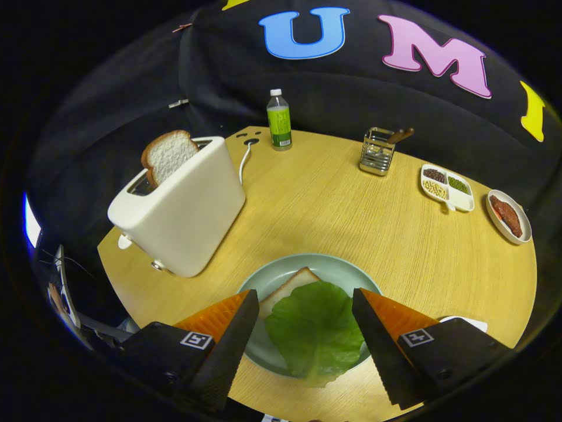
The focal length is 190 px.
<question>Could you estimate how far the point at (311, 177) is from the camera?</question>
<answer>17.7 inches</answer>
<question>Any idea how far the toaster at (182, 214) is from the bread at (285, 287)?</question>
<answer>6.8 inches</answer>
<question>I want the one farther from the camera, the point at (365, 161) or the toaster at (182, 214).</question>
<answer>the point at (365, 161)</answer>
